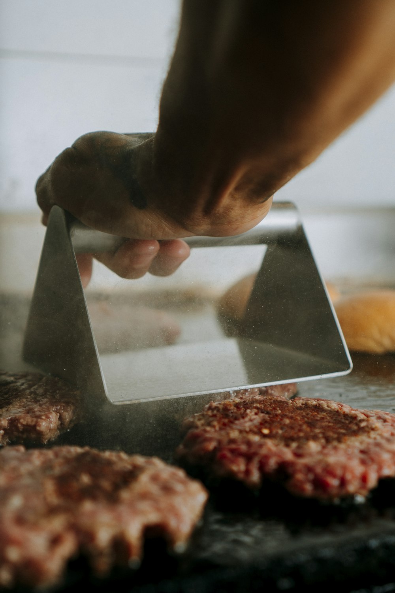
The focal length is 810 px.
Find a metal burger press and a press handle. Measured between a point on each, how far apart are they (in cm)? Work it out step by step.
Metal burger press: pixel (201, 352), depth ≈ 45.1 cm
Press handle: pixel (255, 236), depth ≈ 45.6 cm
Gap in the image plane ≈ 7.2 cm
Depth gap = 45.6 − 45.1 = 0.5 cm
Total distance = √(gap in the image plane² + depth gap²) = √(7.2² + 0.5²) = 7.2 cm
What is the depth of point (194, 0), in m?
0.310
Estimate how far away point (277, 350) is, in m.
0.464
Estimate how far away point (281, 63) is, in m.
0.311
